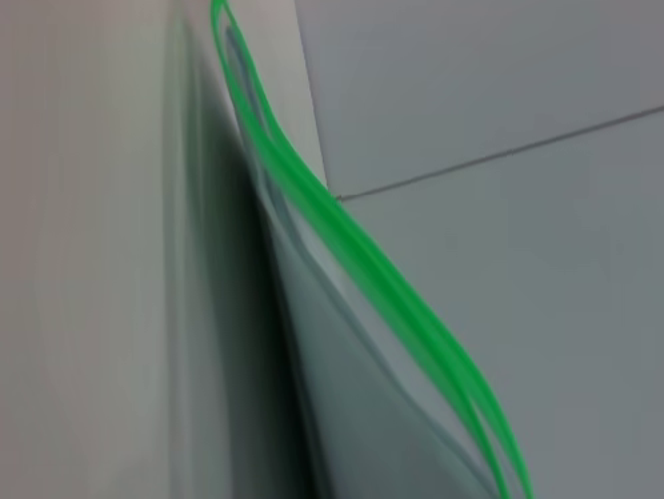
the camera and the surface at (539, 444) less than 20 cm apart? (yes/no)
no
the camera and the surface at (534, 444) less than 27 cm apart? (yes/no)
no
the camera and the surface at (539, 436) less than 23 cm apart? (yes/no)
no
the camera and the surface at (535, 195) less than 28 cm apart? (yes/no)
no
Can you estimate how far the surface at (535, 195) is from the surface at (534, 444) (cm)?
16.9
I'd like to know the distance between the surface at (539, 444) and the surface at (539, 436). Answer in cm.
0.5
